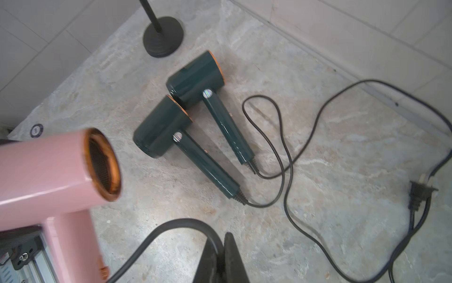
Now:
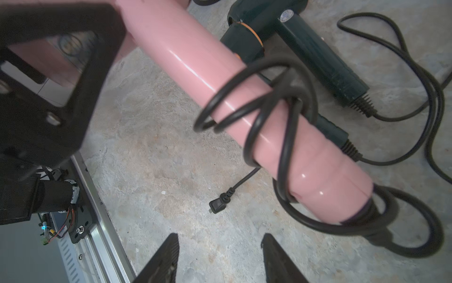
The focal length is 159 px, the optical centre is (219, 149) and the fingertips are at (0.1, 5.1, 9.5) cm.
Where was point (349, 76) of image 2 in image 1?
[244, 145]
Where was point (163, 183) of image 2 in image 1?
[109, 213]
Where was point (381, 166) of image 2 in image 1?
[260, 208]
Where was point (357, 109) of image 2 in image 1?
[249, 167]
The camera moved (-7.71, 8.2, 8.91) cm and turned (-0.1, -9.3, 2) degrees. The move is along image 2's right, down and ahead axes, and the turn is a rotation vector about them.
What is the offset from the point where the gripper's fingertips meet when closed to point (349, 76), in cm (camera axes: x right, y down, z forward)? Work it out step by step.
Match in image 1: (244, 145)
Lens distortion: small
Corrected for the turn = (244, 145) rotated by (0.1, 9.3, -2) degrees = (271, 143)
Disparity in x = 271 − 349 = -78 px
Pixels from centre = 271 − 219 = 52 px
Depth = (focal length × move right − pixels from centre × move ahead) / disparity = (159 × (-7.71) − 52 × 8.91) / (-78) = (-1225.89 − 463.32) / (-78) = -1689.21 / (-78) = 21.7 cm
Right of the camera ≈ 18.0 cm
Down from the camera ≈ -9.5 cm
From the fingertips = (right, down, depth) − fingertips = (18.0, -9.5, 21.7) − (0.1, 5.1, 9.5) = (17.9, -14.6, 12.2) cm
Is that point where the fingertips would close? no
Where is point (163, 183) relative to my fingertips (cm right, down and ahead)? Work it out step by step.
Match in image 1: (109, 213)
Lens distortion: small, but non-square pixels can throw off triangulation
Depth by eye ≈ 31.2 cm
Right of the camera ≈ -10.8 cm
Down from the camera ≈ 6.1 cm
From the fingertips = (right, down, depth) − fingertips = (-10.8, 6.1, 31.2) − (0.1, 5.1, 9.5) = (-10.9, 1.0, 21.7) cm
Is that point where the fingertips would close? no
